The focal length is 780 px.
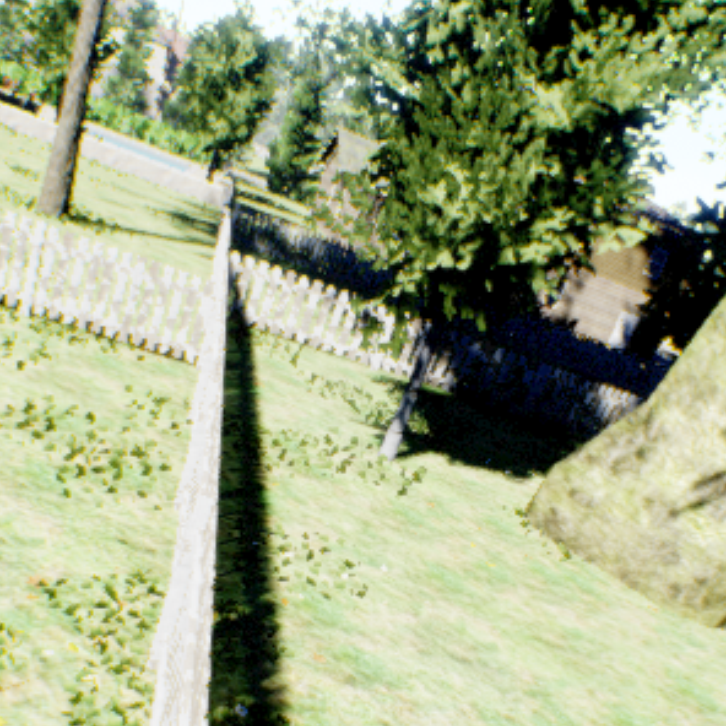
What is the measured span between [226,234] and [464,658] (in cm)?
1430

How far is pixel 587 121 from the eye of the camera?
31.1 ft

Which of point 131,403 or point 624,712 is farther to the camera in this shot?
point 131,403

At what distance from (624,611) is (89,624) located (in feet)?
20.4

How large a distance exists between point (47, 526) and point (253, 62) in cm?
3734

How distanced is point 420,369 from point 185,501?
15.6 ft

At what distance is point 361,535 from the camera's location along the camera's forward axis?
8238mm

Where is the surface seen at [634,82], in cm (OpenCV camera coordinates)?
(278, -275, 871)

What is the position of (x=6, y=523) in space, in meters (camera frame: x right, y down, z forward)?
(-2.79, 1.28, 6.09)

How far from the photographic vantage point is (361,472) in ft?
32.9

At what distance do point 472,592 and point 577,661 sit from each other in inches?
50.0

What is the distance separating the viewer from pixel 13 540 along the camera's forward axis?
5.88 meters

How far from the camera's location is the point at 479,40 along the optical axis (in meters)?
9.77

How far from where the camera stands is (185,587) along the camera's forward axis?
482cm

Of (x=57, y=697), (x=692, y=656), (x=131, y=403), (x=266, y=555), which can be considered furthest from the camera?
(x=131, y=403)

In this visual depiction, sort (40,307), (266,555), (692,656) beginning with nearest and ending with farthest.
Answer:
(266,555) < (692,656) < (40,307)

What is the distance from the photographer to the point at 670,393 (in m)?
10.1

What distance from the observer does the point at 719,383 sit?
9642 mm

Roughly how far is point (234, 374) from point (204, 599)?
903cm

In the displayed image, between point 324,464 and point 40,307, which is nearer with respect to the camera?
point 324,464

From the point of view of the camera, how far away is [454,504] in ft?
33.9

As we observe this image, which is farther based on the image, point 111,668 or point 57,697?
point 111,668

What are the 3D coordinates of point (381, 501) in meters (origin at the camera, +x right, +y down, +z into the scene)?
(0.23, 1.73, 9.45)
